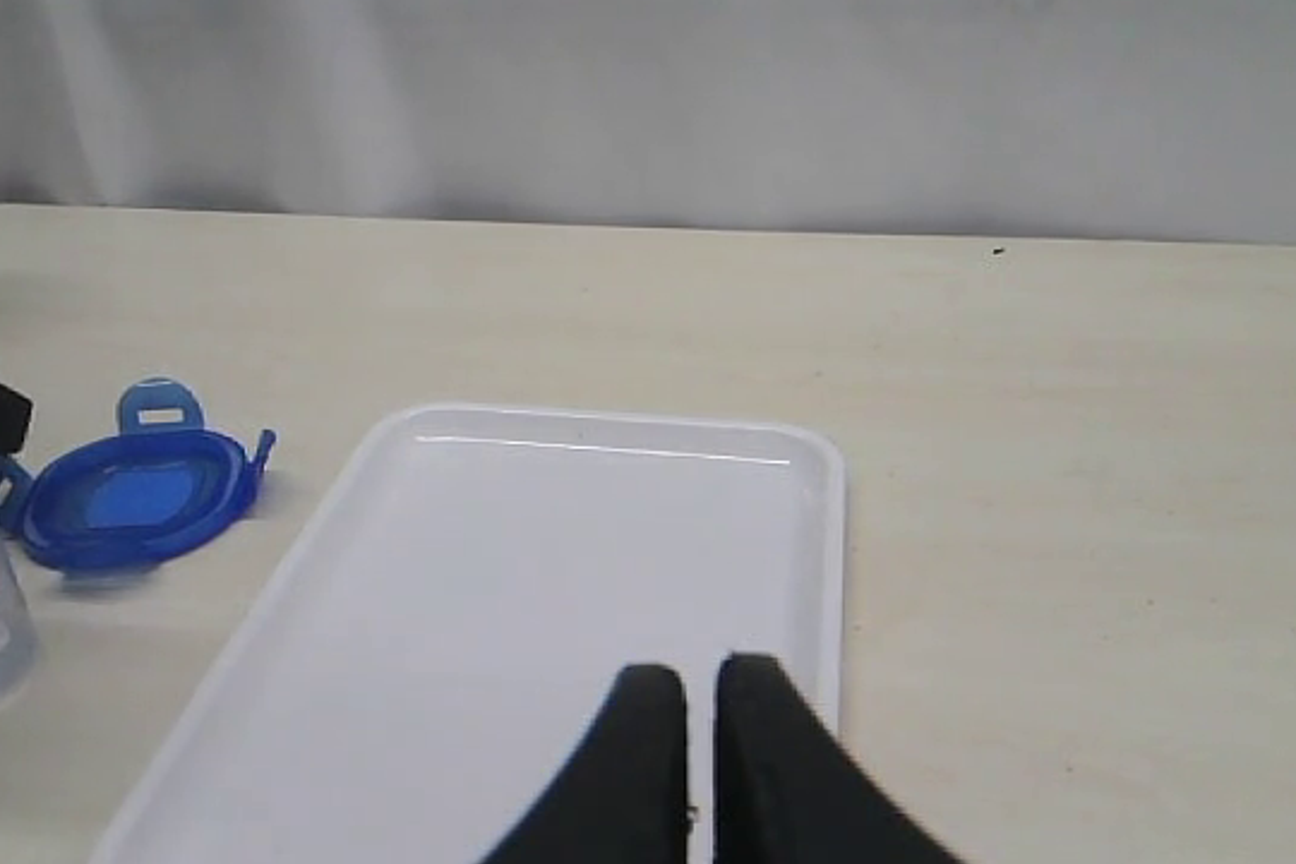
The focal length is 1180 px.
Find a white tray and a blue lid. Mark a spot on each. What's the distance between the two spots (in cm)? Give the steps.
White tray: pixel (428, 651), depth ≈ 41.3 cm
Blue lid: pixel (152, 493), depth ≈ 49.0 cm
Offset in the image plane ≈ 13.9 cm
Depth offset = 49.0 − 41.3 = 7.7 cm
Distance = √(offset in the image plane² + depth offset²) = √(13.9² + 7.7²) = 15.9 cm
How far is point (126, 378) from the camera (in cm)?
57.7
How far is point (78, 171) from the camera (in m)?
0.757
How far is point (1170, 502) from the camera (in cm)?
47.5
